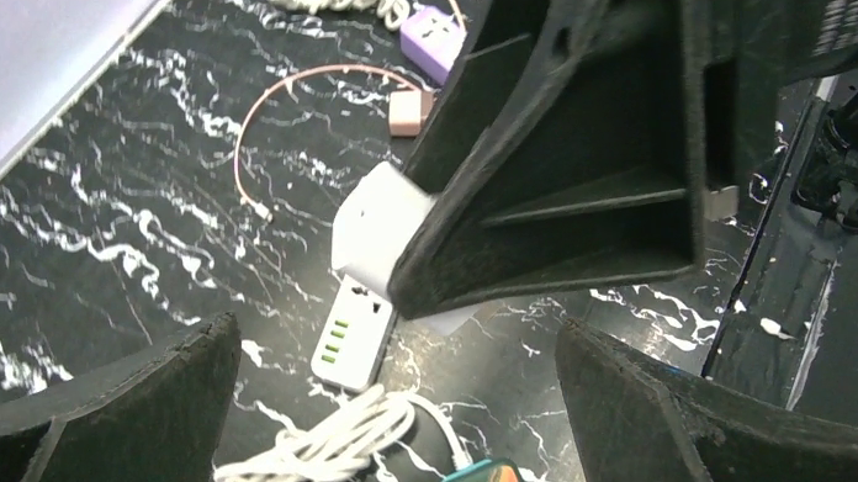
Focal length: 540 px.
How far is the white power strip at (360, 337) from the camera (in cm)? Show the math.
Actual size ≈ 5.3 cm
Edge pixels: (325, 324), (384, 347)
Size in the image = √((384 - 325)² + (347 - 324)²) = 63 px
Distance from the camera = focal length · actual size / size in the image = 540 · 5.3 / 63 = 45.4 cm
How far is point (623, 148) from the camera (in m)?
0.128
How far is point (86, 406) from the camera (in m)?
0.081
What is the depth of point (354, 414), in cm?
42.7
